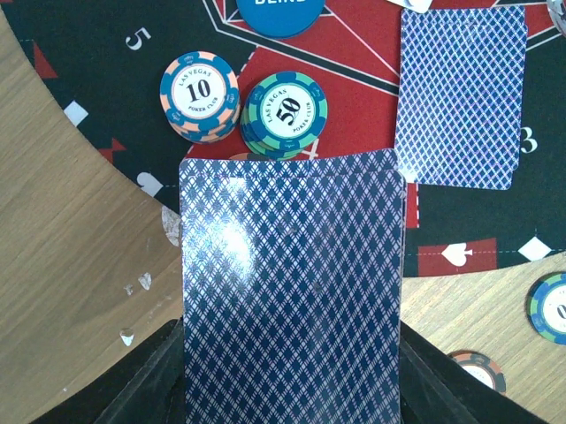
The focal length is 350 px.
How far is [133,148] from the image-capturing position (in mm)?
194

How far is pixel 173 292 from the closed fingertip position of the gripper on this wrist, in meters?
0.12

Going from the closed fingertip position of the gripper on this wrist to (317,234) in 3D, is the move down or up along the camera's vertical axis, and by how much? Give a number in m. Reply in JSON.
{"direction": "up", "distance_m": 0.030}

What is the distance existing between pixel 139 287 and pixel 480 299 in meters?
0.19

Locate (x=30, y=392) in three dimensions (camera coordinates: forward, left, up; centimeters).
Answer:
(20.6, 15.1, -10.6)

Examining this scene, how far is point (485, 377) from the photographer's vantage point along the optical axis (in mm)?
190

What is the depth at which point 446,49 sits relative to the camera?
181 mm

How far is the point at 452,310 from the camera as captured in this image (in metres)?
0.19

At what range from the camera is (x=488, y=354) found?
19.2 cm

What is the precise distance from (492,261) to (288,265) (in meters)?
0.16

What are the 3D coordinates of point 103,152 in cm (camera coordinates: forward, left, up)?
(19.5, 10.1, 3.6)

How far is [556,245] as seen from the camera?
18.5 cm

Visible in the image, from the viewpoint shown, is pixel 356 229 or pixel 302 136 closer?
pixel 356 229

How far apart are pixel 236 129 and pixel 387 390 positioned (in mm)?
150

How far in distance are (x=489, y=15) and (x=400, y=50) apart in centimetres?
4.8

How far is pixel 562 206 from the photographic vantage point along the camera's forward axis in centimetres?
18.4

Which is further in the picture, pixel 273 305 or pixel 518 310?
pixel 518 310

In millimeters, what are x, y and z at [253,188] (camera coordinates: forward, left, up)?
(77, 6, 6)

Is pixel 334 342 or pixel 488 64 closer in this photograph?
pixel 334 342

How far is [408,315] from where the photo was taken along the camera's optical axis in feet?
0.63

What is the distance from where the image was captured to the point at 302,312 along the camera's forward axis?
0.261 ft

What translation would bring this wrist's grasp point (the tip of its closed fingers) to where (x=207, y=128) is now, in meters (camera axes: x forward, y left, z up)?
(0.079, 0.038, 0.078)

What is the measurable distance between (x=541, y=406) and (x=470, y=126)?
0.16 meters

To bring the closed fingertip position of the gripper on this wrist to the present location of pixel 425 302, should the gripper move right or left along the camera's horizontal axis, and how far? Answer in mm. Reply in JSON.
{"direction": "right", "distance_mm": 80}

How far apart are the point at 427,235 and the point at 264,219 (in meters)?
0.14
